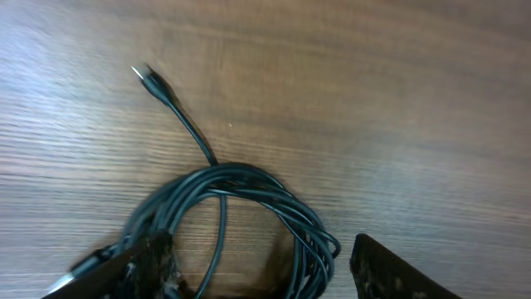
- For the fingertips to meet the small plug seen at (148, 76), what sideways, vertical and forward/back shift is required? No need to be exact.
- 7 centimeters to the left, 4 centimeters up, 9 centimeters forward
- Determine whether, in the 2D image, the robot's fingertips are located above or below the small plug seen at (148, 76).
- below
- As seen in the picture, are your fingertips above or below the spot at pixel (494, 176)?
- below
